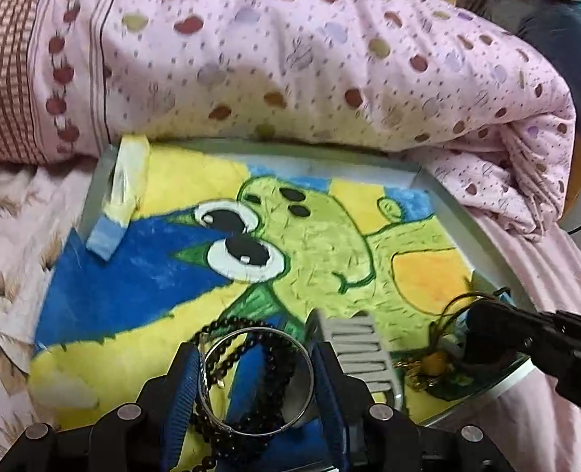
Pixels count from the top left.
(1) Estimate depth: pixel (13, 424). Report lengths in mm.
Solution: 87 mm.
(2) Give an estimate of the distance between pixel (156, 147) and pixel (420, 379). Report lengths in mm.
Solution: 258 mm.
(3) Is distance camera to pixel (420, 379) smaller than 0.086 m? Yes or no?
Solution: No.
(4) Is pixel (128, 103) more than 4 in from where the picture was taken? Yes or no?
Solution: Yes.
